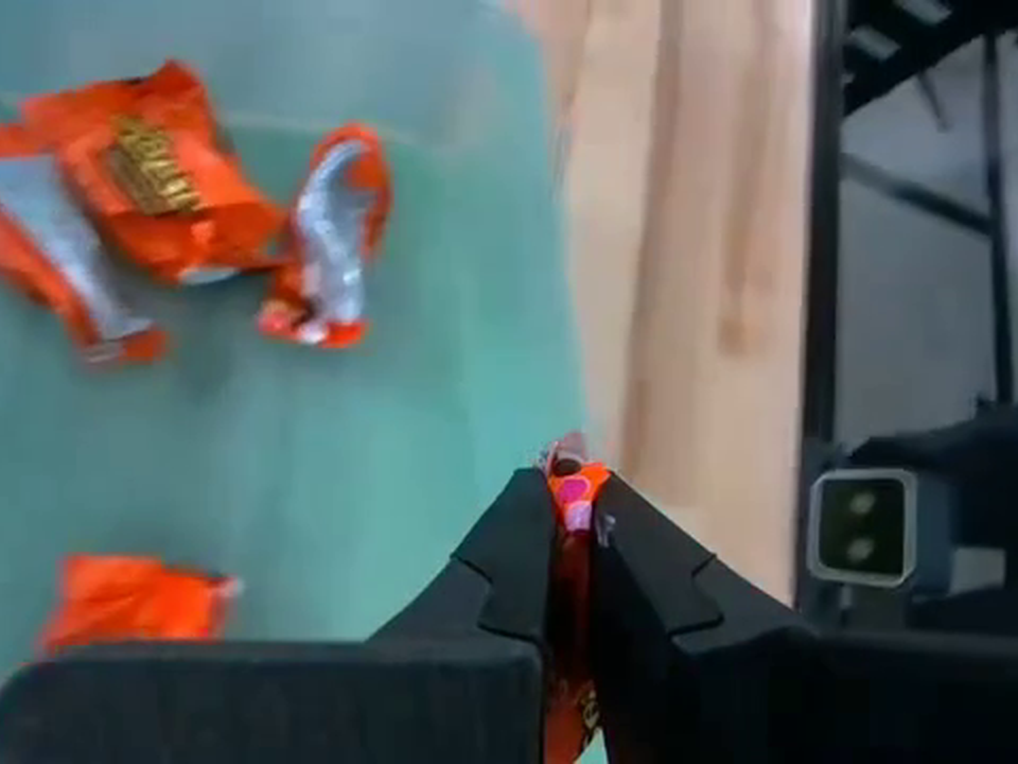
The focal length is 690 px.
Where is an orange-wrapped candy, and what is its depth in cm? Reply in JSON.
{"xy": [172, 202], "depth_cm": 19.7}
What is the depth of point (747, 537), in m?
0.292
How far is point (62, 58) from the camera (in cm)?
21.4
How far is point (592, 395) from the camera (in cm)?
27.2
